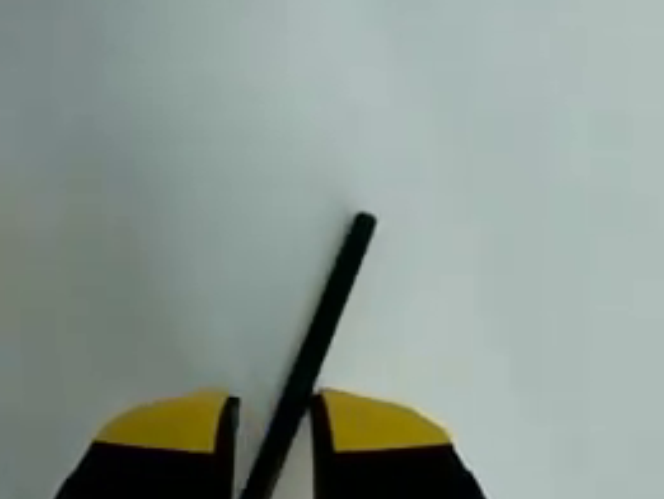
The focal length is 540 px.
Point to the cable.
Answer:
(326, 311)

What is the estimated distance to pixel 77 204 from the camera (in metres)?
0.14

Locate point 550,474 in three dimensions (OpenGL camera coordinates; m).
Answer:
(0.064, -0.067, -0.138)

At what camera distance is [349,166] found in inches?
6.45

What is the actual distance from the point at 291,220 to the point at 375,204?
0.03 m

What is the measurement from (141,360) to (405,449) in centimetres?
7.5

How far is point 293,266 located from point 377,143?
0.05 meters

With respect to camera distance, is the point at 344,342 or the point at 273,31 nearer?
the point at 344,342

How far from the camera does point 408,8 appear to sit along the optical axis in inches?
7.71

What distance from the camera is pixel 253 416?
0.433ft

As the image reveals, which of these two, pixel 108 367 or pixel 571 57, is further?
pixel 571 57

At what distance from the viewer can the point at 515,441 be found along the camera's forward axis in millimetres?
140

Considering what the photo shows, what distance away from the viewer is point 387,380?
14.2 cm

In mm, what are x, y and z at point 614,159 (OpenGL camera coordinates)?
(109, 29, -184)

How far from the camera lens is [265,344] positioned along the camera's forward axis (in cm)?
14.0

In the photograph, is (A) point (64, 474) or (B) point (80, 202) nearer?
(A) point (64, 474)

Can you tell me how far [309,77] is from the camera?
0.572ft

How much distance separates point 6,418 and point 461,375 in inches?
4.79
